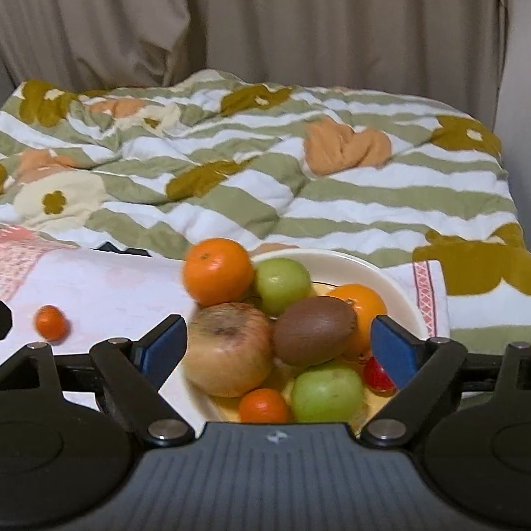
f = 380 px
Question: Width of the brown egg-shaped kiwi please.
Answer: Approximately 60 millimeters

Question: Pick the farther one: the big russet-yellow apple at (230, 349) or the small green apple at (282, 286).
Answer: The small green apple

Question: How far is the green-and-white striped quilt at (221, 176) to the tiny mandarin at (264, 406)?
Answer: Approximately 611 millimeters

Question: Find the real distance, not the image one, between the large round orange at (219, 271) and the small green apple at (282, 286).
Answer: Approximately 53 millimeters

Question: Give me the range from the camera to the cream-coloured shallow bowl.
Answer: Approximately 312 millimeters

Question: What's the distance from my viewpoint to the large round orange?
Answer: Approximately 284 millimeters

